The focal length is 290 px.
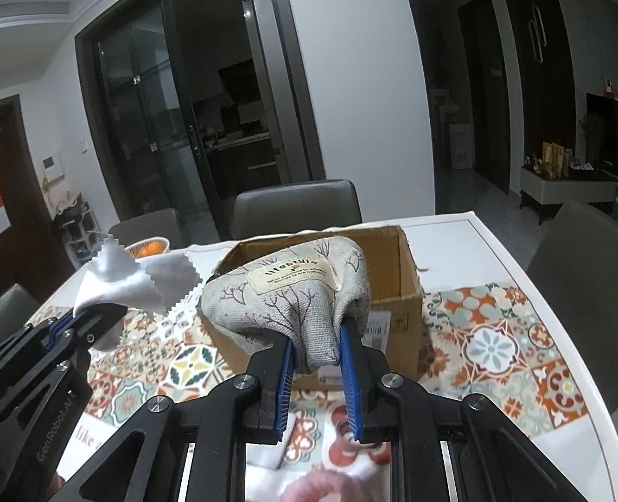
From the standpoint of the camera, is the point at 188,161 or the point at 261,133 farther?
the point at 261,133

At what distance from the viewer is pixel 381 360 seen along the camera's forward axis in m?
0.090

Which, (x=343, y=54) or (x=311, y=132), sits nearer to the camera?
(x=343, y=54)

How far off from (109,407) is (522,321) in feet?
2.209

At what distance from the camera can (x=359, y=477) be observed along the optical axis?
223 millimetres

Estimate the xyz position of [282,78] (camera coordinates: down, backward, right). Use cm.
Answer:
(-94.5, -135.6, -14.9)

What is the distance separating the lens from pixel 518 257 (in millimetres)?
1533

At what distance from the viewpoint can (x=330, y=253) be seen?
0.138m

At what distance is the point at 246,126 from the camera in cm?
350.5

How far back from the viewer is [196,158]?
5.264 ft

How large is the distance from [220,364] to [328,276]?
0.349 m

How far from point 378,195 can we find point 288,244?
1.220 meters

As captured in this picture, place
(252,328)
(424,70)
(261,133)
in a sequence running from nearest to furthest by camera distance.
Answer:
(252,328) → (424,70) → (261,133)

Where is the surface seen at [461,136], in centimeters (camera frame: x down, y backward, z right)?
(-139.0, -291.0, 183.3)

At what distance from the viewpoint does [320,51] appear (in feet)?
3.777

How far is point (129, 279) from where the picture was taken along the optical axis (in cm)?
13.5

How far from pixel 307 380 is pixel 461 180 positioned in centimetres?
321.8
